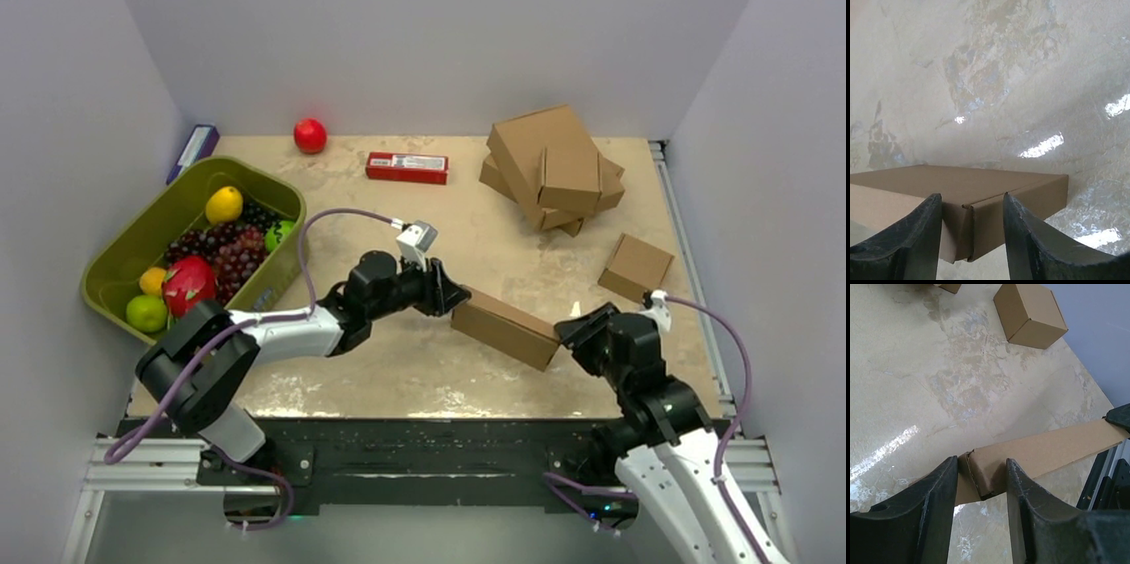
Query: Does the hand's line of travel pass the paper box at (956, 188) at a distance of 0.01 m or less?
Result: no
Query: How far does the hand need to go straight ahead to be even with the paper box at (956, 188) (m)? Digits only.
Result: 0.027
